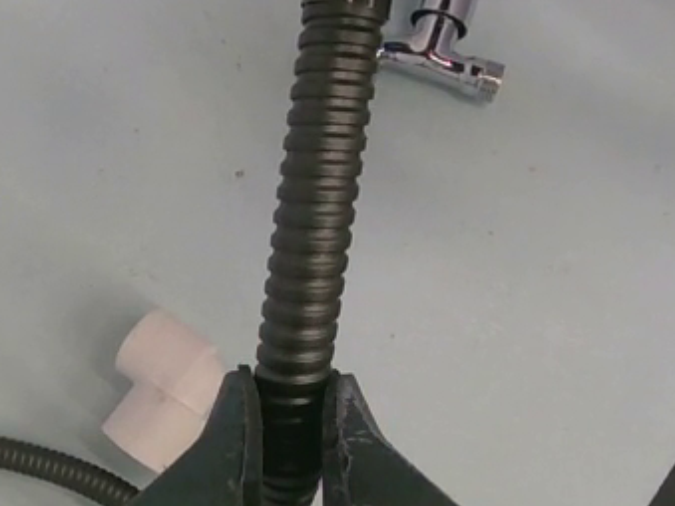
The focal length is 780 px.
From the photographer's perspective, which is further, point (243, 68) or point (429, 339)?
point (243, 68)

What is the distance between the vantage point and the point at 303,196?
0.136 metres

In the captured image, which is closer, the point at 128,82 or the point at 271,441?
the point at 271,441

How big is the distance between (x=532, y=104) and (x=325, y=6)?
293 mm

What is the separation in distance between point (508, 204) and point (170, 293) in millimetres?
171

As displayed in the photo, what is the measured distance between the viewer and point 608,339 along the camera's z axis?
377mm

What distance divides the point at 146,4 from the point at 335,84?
0.304 metres

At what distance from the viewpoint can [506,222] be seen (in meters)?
0.387

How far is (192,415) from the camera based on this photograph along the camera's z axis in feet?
1.068

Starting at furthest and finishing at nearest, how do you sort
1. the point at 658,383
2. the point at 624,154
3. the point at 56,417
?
the point at 624,154, the point at 658,383, the point at 56,417

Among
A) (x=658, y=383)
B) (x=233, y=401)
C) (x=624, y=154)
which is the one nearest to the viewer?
(x=233, y=401)

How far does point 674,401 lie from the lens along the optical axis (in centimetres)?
37.2

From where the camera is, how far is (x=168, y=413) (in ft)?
1.053

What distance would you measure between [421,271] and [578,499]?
0.420 ft

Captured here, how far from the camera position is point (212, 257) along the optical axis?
1.221 ft

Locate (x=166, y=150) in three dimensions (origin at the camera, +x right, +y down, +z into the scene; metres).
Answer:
(-0.085, -0.050, 0.384)

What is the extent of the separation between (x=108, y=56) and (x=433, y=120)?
16.7 cm

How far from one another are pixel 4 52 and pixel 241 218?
0.148 m

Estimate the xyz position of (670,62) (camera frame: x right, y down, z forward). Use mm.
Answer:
(173, -99, 416)

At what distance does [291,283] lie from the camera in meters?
0.137

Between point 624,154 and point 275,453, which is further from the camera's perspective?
point 624,154

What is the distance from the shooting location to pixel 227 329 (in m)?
0.364

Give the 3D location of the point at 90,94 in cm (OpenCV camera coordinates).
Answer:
(-12.4, -7.9, 38.9)
